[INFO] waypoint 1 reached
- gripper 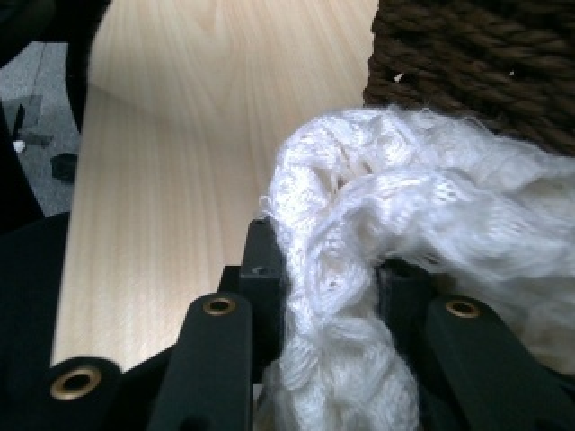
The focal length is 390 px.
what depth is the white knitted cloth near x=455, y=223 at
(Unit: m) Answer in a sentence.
In camera coordinates, the white knitted cloth near x=455, y=223 has a depth of 0.070 m.
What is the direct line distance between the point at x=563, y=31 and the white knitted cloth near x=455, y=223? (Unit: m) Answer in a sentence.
A straight line from the point at x=563, y=31 to the white knitted cloth near x=455, y=223 would be 0.037 m long.
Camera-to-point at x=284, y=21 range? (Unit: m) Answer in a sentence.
The point at x=284, y=21 sits 0.236 m from the camera.
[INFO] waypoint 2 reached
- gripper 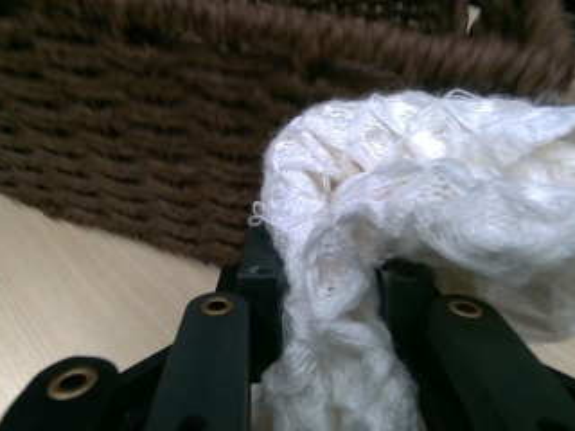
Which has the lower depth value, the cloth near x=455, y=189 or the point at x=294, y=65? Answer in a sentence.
Between the cloth near x=455, y=189 and the point at x=294, y=65, the one closer to the camera is the cloth near x=455, y=189.
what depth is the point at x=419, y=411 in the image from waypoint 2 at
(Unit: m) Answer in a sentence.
From where the picture was taken, the point at x=419, y=411 in the image from waypoint 2 is about 0.072 m away.
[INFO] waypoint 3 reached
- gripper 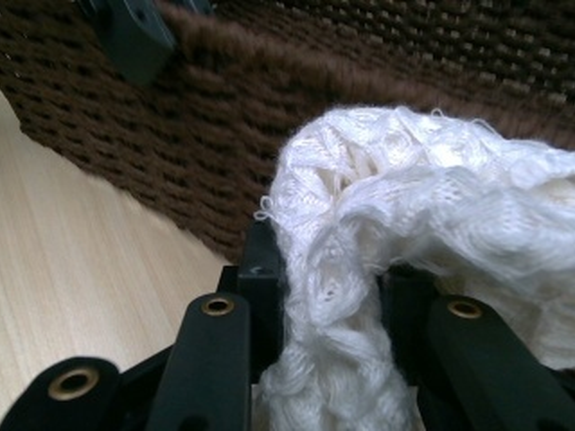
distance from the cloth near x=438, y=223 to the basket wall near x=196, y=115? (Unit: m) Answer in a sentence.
From the cloth near x=438, y=223 to the basket wall near x=196, y=115 it is 0.105 m.
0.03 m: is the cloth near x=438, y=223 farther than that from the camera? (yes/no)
Yes.
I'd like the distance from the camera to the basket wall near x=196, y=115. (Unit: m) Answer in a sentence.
The range from the camera to the basket wall near x=196, y=115 is 0.144 m.
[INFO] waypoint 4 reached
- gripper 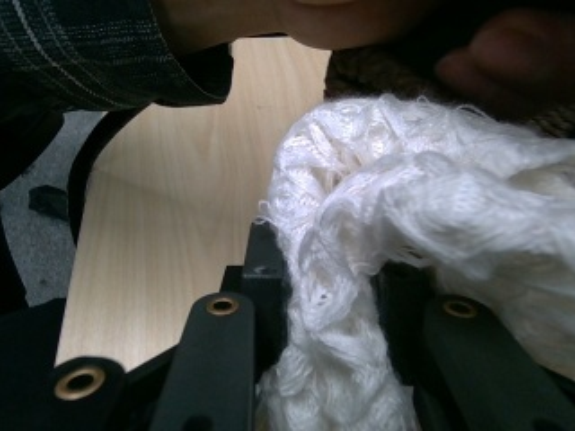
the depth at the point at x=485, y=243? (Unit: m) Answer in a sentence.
The point at x=485, y=243 sits 0.063 m from the camera.
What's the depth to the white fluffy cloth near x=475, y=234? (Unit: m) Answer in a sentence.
The estimated depth of the white fluffy cloth near x=475, y=234 from the camera is 0.063 m.
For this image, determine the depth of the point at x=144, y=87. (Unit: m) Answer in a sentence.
The distance from the camera to the point at x=144, y=87 is 0.122 m.
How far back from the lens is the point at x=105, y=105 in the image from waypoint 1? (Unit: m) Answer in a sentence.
In camera coordinates, the point at x=105, y=105 in the image from waypoint 1 has a depth of 0.196 m.
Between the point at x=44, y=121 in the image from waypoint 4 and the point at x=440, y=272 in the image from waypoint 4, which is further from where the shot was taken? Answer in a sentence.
Between the point at x=440, y=272 in the image from waypoint 4 and the point at x=44, y=121 in the image from waypoint 4, the greater distance from the camera belongs to the point at x=44, y=121 in the image from waypoint 4.
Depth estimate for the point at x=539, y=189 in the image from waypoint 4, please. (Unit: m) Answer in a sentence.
The z-distance from the camera to the point at x=539, y=189 in the image from waypoint 4 is 0.066 m.
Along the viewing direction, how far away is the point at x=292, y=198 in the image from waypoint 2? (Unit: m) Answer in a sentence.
The distance from the camera to the point at x=292, y=198 in the image from waypoint 2 comes out to 0.084 m.
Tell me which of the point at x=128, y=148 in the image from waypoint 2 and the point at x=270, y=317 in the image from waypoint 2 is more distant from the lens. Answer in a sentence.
Between the point at x=128, y=148 in the image from waypoint 2 and the point at x=270, y=317 in the image from waypoint 2, the more distant from the lens is the point at x=128, y=148 in the image from waypoint 2.
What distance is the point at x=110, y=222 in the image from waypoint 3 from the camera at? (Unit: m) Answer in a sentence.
The point at x=110, y=222 in the image from waypoint 3 has a depth from the camera of 0.217 m.
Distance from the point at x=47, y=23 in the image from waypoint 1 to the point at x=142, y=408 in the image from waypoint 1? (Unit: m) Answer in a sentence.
The segment joining the point at x=142, y=408 in the image from waypoint 1 and the point at x=47, y=23 in the image from waypoint 1 has a length of 0.231 m.
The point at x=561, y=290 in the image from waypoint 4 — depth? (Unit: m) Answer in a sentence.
Relative to the camera, the point at x=561, y=290 in the image from waypoint 4 sits at a depth of 0.063 m.
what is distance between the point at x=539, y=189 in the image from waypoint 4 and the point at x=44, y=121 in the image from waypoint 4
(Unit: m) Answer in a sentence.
The vector from the point at x=539, y=189 in the image from waypoint 4 to the point at x=44, y=121 in the image from waypoint 4 has a length of 0.239 m.
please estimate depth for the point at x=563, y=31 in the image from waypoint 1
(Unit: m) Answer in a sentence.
Along the camera's viewing axis, the point at x=563, y=31 in the image from waypoint 1 is 0.066 m out.
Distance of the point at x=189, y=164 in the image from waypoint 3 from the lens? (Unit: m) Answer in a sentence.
The z-distance from the camera to the point at x=189, y=164 in the image from waypoint 3 is 0.166 m.
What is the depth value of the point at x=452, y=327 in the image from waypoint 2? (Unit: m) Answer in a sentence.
Relative to the camera, the point at x=452, y=327 in the image from waypoint 2 sits at a depth of 0.064 m.
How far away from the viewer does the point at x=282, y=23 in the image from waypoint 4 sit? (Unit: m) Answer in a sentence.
The distance from the camera to the point at x=282, y=23 in the image from waypoint 4 is 0.112 m.
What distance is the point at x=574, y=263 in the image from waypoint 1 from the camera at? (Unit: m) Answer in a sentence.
The z-distance from the camera to the point at x=574, y=263 in the image from waypoint 1 is 0.062 m.
